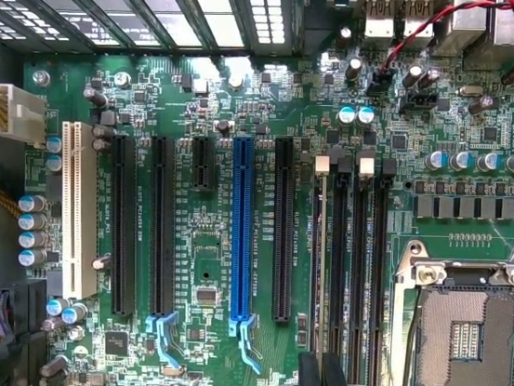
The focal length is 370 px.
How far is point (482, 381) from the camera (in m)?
0.188
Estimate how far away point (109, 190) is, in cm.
18.9
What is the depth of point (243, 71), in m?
0.186
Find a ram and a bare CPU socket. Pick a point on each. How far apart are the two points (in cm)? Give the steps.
Ram: pixel (320, 270), depth ~ 18.5 cm
Bare CPU socket: pixel (467, 339), depth ~ 18.8 cm
Offset in the image plane ~ 8.5 cm
Depth offset = 18.8 - 18.5 = 0.3 cm
Total distance = sqrt(offset in the image plane**2 + depth offset**2) = sqrt(8.5**2 + 0.3**2) = 8.5 cm
